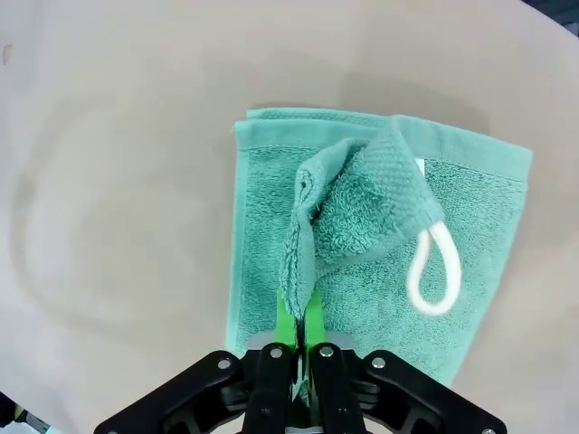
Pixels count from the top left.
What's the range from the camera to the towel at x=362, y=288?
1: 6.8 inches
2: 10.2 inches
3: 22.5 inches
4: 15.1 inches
1
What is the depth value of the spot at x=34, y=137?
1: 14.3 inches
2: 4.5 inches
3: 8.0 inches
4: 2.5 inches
3
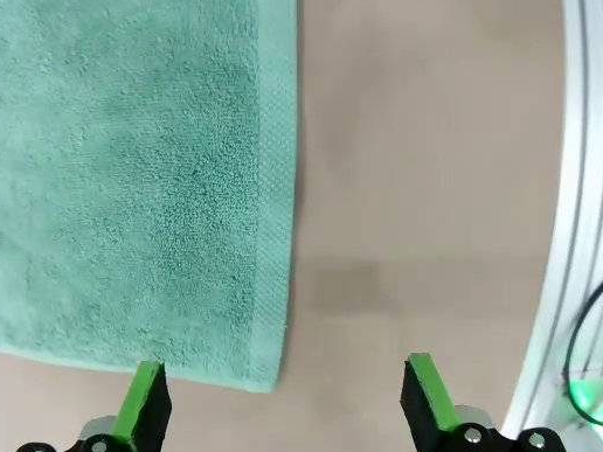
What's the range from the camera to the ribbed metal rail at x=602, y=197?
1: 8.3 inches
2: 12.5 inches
2
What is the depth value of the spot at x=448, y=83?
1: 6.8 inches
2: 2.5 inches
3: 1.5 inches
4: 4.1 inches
1
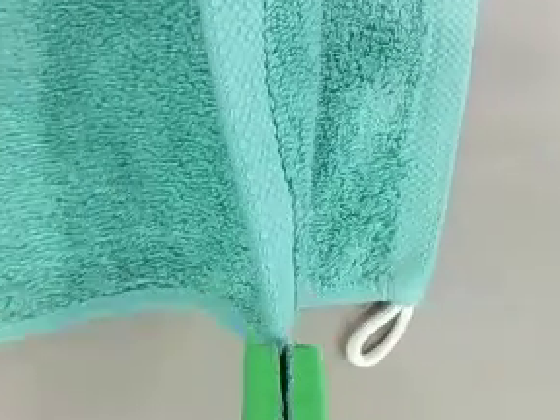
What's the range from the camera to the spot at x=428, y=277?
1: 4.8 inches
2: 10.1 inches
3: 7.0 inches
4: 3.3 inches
2
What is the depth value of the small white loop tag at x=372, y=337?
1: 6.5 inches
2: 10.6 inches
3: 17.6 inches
2
